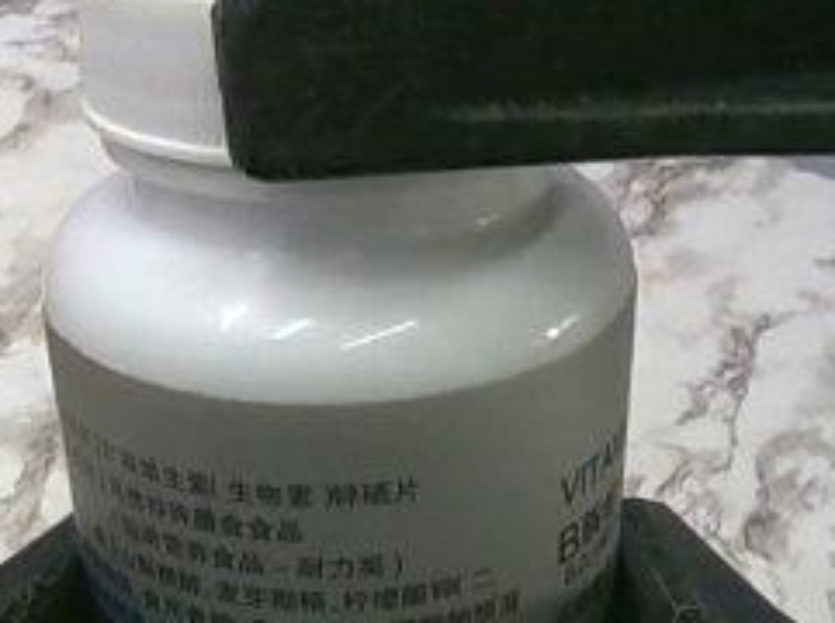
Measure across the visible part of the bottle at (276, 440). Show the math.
True size ≈ 4.6 cm
Edge pixels: (63, 424), (619, 466)
Size in pixels = √((619 − 63)² + (466 − 424)²) = 558 px
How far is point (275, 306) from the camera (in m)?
0.099
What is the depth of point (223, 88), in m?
0.088
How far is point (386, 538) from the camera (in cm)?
10.3
